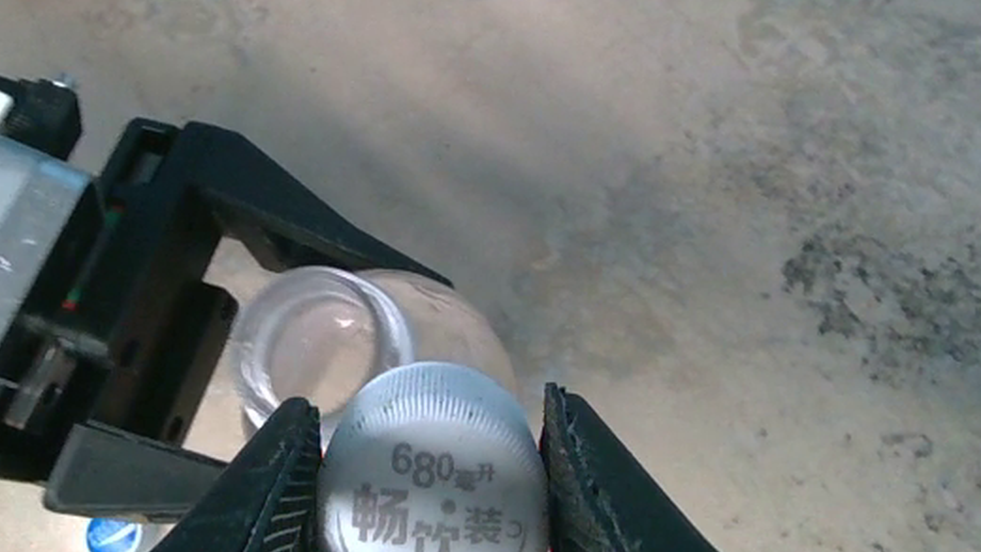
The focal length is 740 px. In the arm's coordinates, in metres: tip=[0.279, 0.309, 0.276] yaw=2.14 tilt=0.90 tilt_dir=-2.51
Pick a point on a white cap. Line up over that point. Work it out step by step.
White cap: pixel (432, 492)
Spot straight below the gripper: (433, 433)
Offset right in the picture ≈ 0.000 m
Offset up in the picture ≈ -0.007 m
Picture right, in the arm's axes = (cos(yaw), sin(yaw)) = (cos(2.14), sin(2.14)) = (-0.539, 0.842)
Picture up, in the arm's axes = (-sin(yaw), cos(yaw)) = (-0.842, -0.539)
Move = offset right · picture right + offset up · picture up = 0.000 · (-0.539, 0.842) + (-0.007) · (-0.842, -0.539) = (0.006, 0.004) m
New position = tip + move = (0.279, 0.309) + (0.006, 0.004) = (0.285, 0.313) m
Distance to move = √(0.006² + 0.004²) = 0.007 m
Already lined up (within 0.02 m)? 0.007 < 0.02, so yes
